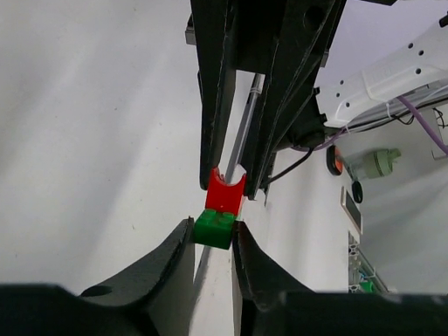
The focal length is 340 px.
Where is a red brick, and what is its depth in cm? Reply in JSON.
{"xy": [225, 197], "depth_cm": 15.2}
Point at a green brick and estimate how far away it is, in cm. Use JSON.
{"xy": [212, 229], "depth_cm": 14.1}
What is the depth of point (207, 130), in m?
0.147
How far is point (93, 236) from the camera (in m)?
0.331
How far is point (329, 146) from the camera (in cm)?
100.6
